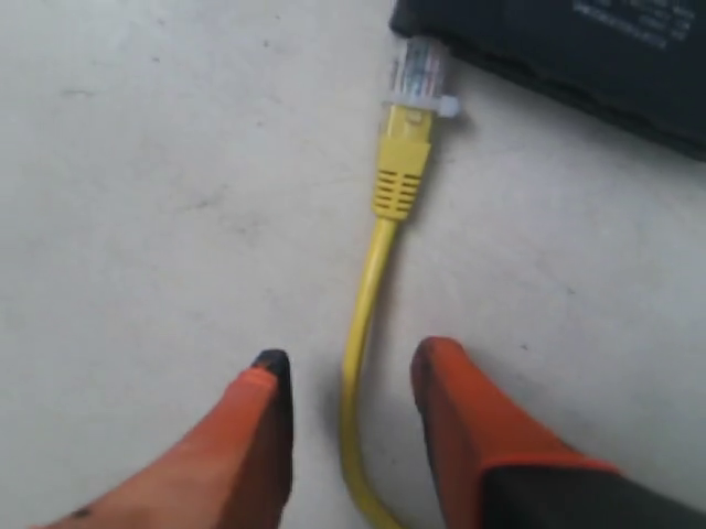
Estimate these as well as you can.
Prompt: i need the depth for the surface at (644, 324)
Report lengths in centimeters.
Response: The z-distance from the camera to the surface at (644, 324) is 14.4 cm.

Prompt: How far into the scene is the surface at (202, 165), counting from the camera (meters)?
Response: Along the camera's viewing axis, the surface at (202, 165) is 0.136 m out.

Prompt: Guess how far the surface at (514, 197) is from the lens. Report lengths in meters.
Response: The surface at (514, 197) appears at a camera distance of 0.136 m.

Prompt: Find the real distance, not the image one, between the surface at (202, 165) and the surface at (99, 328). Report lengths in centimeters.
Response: Measured point to point, the surface at (202, 165) and the surface at (99, 328) are 5.1 cm apart.

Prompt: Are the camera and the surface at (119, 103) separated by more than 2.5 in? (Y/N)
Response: Y.

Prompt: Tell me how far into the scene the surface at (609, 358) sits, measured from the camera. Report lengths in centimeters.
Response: The surface at (609, 358) sits 14.5 cm from the camera.

